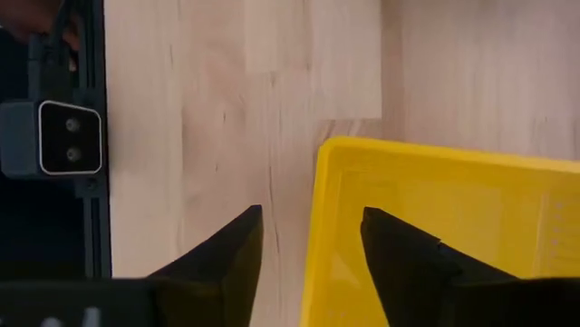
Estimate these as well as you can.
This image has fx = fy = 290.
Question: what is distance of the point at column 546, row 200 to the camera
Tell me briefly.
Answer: It's about 17 centimetres away.

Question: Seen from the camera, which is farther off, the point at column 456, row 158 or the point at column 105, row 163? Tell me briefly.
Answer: The point at column 105, row 163 is farther.

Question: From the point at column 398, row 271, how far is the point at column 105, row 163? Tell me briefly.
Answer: Approximately 21 centimetres.

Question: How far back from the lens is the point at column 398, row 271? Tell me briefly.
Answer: Estimated at 8 centimetres.

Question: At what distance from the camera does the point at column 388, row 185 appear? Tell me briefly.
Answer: Depth: 19 centimetres.

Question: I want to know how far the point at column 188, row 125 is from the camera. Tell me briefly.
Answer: That's 20 centimetres.

